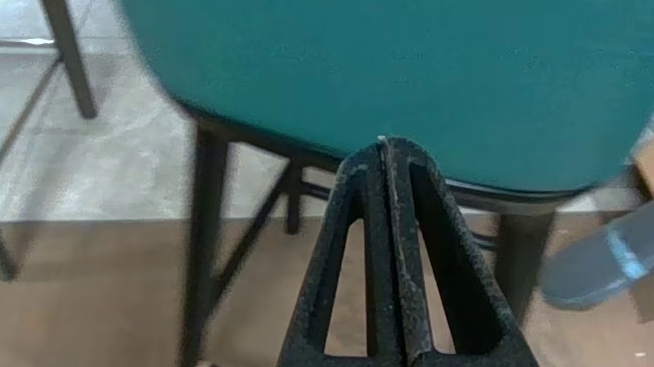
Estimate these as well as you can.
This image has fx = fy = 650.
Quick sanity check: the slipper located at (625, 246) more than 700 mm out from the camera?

yes

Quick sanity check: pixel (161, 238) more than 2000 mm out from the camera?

no

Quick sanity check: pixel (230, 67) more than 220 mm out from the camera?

yes

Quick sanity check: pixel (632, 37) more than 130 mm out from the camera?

yes

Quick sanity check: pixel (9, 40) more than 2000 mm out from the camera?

no

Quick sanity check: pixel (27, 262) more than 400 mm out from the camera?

yes

